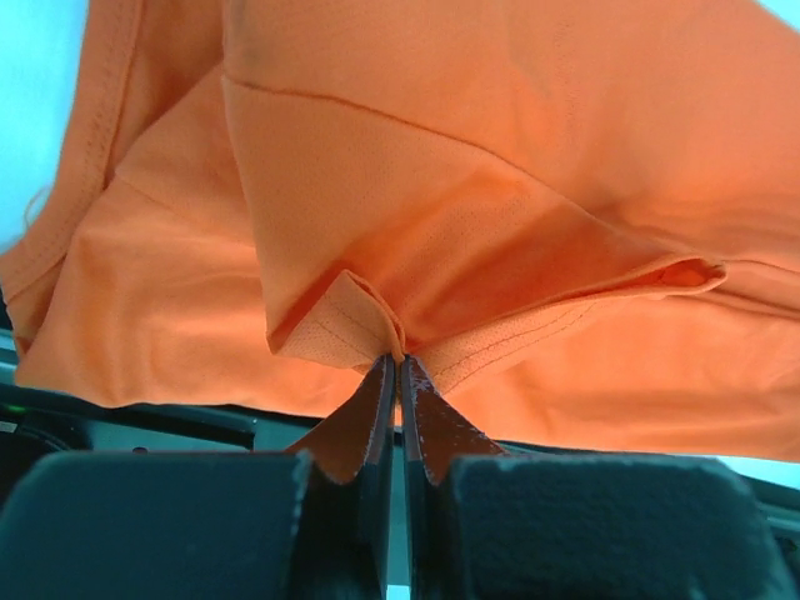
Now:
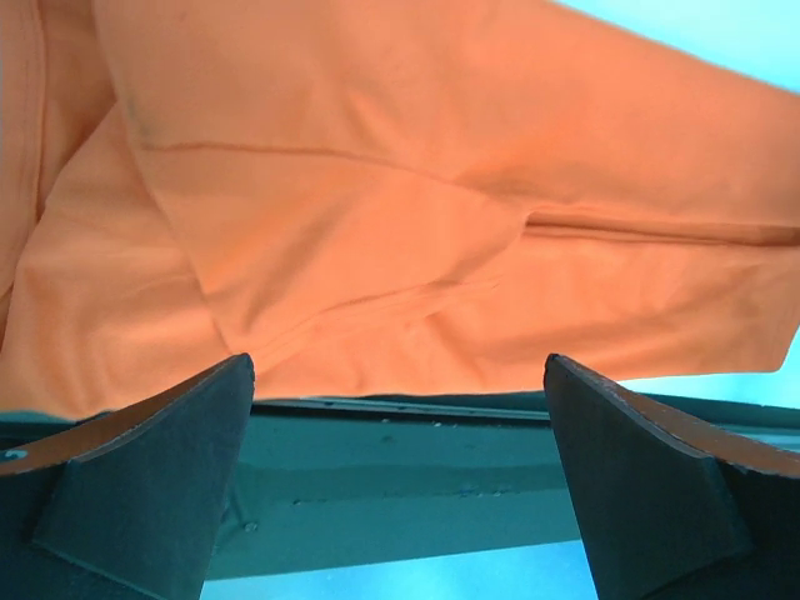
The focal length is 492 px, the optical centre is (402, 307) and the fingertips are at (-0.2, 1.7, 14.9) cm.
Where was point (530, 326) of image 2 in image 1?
[616, 383]
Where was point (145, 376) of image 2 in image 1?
[190, 375]
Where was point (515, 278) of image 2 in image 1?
[616, 331]
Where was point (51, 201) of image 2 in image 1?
[122, 170]
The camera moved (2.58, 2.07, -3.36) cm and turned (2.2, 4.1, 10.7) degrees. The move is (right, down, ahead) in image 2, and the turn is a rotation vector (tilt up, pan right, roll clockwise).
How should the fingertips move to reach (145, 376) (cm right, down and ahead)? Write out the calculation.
Match in image 1: (190, 375)
Lens distortion: small
With the camera's turn undone = (190, 375) rotated by (-2.2, -4.1, -10.7) degrees = (164, 440)
Shift in y = 440 - 376 = 64 px
Pixels from centre = 440 - 307 = 133 px
Depth = (focal length · move down - pixels from centre · move ahead) / shift = (492 · 2.07 - 133 · (-3.36)) / 64 = (1018.44 - (-446.88)) / 64 = 1465.32 / 64 = 22.9 cm
Right of the camera = (x - centre x) · depth / focal length = (145 - 402) · 22.9 / 492 = -12.0 cm
Down from the camera = (y - centre y) · depth / focal length = (376 - 307) · 22.9 / 492 = 3.2 cm
Offset = (right, down, depth) - fingertips = (-12.0, 3.2, 22.9) - (-0.2, 1.7, 14.9) = (-11.8, 1.5, 8.0) cm
Between the fingers? no
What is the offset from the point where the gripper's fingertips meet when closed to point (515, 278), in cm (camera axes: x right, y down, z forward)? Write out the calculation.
Match in image 1: (616, 331)
Lens distortion: small
With the camera's turn undone = (616, 331) rotated by (-2.2, -4.1, -10.7) degrees = (578, 313)
Shift in x = 578 - 515 = 63 px
Pixels from centre = 578 - 402 = 176 px
Depth = (focal length · move right - pixels from centre · move ahead) / shift = (492 · 2.58 - 176 · (-3.36)) / 63 = (1269.36 - (-591.36)) / 63 = 1860.72 / 63 = 29.5 cm
Right of the camera = (x - centre x) · depth / focal length = (515 - 402) · 29.5 / 492 = 6.8 cm
Down from the camera = (y - centre y) · depth / focal length = (278 - 307) · 29.5 / 492 = -1.7 cm
Offset = (right, down, depth) - fingertips = (6.8, -1.7, 29.5) - (-0.2, 1.7, 14.9) = (7.0, -3.4, 14.6) cm
Between the fingers? no
